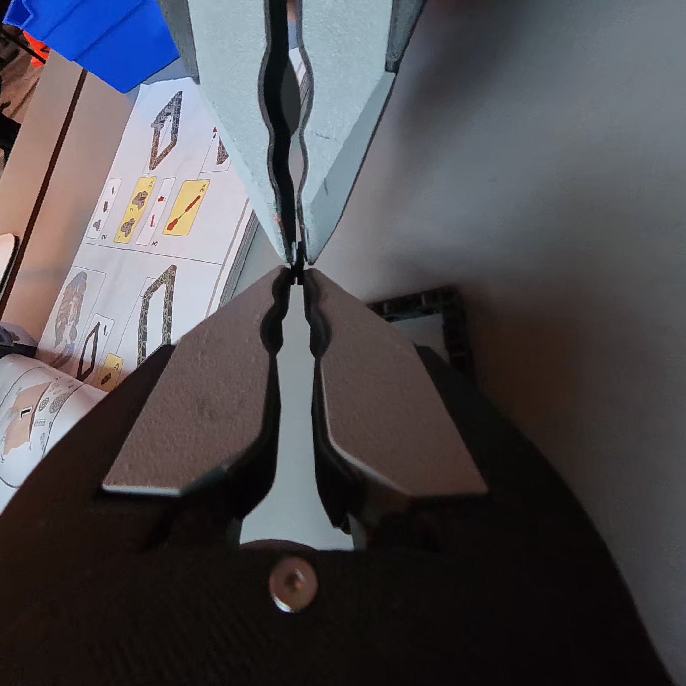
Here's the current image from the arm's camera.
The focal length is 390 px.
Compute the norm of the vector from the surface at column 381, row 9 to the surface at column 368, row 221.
96 mm

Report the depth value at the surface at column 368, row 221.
189 mm

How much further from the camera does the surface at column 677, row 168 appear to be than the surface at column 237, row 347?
47 mm

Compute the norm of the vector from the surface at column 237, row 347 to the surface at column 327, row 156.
66 mm

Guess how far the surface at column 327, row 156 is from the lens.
116 mm

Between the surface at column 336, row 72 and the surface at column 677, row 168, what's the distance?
118 mm

